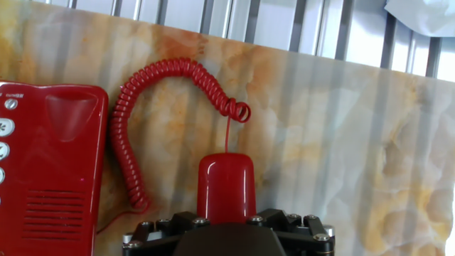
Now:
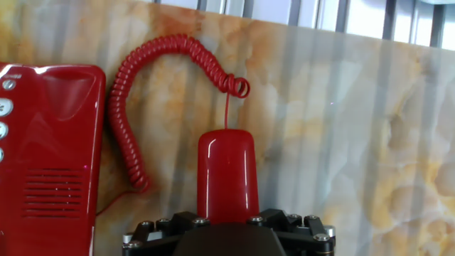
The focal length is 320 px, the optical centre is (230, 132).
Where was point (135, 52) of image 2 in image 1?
[138, 74]
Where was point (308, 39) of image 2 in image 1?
[309, 66]
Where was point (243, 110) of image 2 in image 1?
[243, 133]
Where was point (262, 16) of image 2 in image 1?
[264, 41]
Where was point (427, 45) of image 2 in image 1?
[423, 75]
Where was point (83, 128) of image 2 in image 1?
[85, 150]
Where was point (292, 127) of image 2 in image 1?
[291, 151]
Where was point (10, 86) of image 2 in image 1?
[12, 105]
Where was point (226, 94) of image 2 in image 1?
[227, 118]
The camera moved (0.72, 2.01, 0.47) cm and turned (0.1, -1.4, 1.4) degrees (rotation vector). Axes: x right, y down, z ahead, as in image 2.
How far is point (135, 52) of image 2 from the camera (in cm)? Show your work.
Match in image 1: (138, 74)
Lens distortion: small
Without the rotation = (138, 74) rotated by (-0.1, 1.4, -1.4) degrees = (145, 77)
Parallax in y = 77 − 52 = 25 px
Pixels from centre = 77 − 132 = -55 px
Depth = (focal length × move down − pixels from centre × move ahead) ÷ parallax = (320 × 2.01 − (-55) × 0.47) ÷ 25 = (643.2 − (-25.85)) ÷ 25 = 669.05 ÷ 25 = 26.8 cm
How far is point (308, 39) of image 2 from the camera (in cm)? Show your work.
Match in image 1: (309, 66)
Lens distortion: small
Without the rotation = (309, 66) rotated by (-0.1, 1.4, -1.4) degrees = (316, 64)
Parallax in y = 64 − 39 = 25 px
Pixels from centre = 64 − 132 = -68 px
Depth = (focal length × move down − pixels from centre × move ahead) ÷ parallax = (320 × 2.01 − (-68) × 0.47) ÷ 25 = (643.2 − (-31.96)) ÷ 25 = 675.16 ÷ 25 = 27.0 cm
